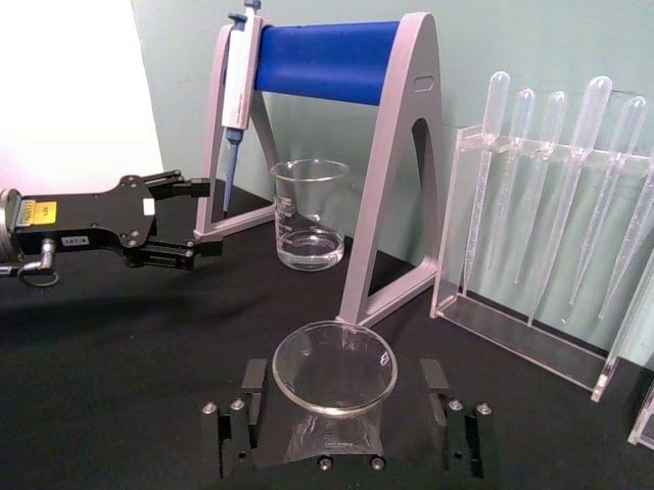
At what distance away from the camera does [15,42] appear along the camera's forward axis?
79.2 centimetres

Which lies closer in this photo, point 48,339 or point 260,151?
point 48,339

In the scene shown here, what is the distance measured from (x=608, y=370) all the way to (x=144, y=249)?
1.222 ft

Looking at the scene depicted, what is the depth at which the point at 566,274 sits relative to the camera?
0.367 metres

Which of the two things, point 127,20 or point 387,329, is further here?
point 127,20

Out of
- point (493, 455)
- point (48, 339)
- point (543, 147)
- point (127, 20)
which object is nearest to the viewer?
point (493, 455)

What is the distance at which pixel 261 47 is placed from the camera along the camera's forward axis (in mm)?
447

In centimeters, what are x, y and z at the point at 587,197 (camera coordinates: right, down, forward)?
(22.0, -4.0, 33.4)

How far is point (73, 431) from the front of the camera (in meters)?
0.287

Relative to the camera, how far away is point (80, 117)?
0.907m

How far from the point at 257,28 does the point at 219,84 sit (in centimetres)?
8.7

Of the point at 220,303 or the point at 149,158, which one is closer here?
the point at 220,303

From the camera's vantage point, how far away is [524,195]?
1.209ft

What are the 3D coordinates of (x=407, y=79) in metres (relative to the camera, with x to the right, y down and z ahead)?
(0.065, -0.131, 0.316)

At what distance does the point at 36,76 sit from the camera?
0.830m

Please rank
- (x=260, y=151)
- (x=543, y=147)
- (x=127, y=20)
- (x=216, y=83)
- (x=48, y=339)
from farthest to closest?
(x=127, y=20), (x=260, y=151), (x=216, y=83), (x=48, y=339), (x=543, y=147)

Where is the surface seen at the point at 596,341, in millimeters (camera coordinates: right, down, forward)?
(252, 89, 369)

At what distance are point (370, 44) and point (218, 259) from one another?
0.310 metres

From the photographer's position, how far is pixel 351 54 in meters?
0.359

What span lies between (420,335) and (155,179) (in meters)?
0.286

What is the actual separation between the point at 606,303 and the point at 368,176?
0.772 feet

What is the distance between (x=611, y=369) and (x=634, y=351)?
0.061 metres

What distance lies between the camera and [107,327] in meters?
0.391
